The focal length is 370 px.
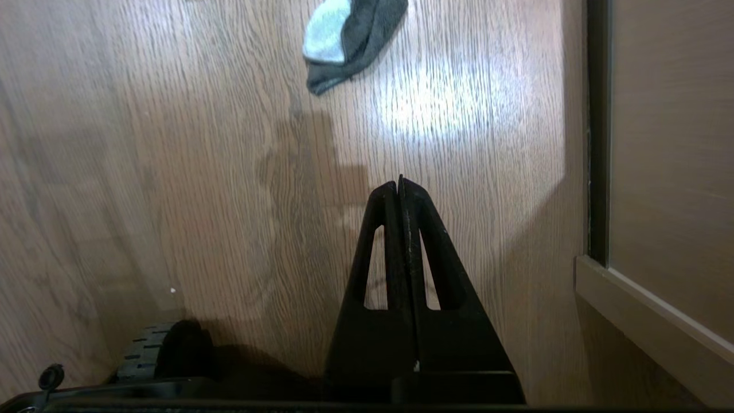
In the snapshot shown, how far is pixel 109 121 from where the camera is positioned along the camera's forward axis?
0.517 meters

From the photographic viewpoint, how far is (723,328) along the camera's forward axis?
1.046ft

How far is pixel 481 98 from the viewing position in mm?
507

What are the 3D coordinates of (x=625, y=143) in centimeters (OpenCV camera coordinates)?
(30.0, -6.7, 41.8)

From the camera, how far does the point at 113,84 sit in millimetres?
506

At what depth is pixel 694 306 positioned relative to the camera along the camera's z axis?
0.348 metres

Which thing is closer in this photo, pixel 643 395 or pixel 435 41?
pixel 435 41

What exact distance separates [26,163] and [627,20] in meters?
0.799

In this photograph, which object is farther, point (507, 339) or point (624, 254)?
point (507, 339)

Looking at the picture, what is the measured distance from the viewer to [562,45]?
493mm

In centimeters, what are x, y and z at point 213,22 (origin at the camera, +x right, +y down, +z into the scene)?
(-20.0, -23.8, 48.8)

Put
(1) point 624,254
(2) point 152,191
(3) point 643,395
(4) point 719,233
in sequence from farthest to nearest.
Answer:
(3) point 643,395, (2) point 152,191, (1) point 624,254, (4) point 719,233

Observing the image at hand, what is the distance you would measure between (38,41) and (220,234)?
0.351 meters

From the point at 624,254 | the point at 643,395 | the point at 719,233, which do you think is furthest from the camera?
the point at 643,395

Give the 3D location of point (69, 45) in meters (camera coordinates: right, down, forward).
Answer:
(-0.399, -0.211, 0.497)

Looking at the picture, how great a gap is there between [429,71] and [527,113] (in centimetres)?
15.0

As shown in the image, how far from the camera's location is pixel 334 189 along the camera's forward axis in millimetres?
534

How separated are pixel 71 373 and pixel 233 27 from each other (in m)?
0.618

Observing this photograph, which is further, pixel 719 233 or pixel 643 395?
pixel 643 395

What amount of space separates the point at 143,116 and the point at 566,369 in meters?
0.770

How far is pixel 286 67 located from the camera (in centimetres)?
50.0

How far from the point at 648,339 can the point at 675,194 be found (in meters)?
0.169

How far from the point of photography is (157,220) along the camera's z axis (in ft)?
1.796
